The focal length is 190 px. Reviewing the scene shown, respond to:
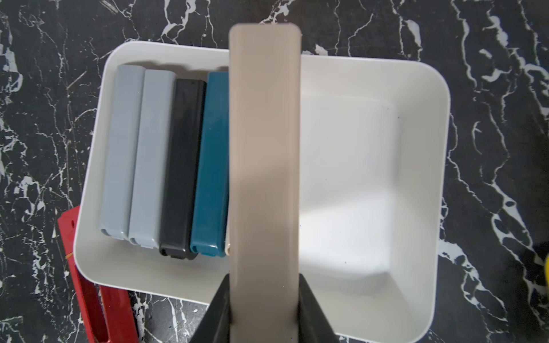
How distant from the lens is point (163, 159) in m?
0.16

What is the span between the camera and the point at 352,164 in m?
0.18

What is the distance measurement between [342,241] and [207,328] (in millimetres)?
140

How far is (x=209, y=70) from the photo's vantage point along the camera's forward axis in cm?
16.8

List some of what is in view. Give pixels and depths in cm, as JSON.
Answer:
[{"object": "white storage box", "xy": [371, 149], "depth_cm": 17.6}, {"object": "beige pruning pliers", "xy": [264, 149], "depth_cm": 6.5}]

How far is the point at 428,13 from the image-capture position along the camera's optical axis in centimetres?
18.1

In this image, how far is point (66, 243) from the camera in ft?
0.60

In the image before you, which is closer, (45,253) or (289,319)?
(289,319)

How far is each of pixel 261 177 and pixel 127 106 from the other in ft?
0.52

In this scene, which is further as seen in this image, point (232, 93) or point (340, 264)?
point (340, 264)

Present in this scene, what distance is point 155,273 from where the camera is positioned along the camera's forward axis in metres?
0.16

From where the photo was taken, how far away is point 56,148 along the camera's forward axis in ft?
0.69

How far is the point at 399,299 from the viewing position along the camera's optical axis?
0.488ft

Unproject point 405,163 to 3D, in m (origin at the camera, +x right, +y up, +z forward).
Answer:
(0.118, 0.007, 0.163)

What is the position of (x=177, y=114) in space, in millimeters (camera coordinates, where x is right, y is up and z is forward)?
(-73, 44, 156)

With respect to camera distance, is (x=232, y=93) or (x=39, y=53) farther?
(x=39, y=53)

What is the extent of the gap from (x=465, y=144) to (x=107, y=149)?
31.2cm

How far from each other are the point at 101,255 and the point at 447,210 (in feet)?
0.99
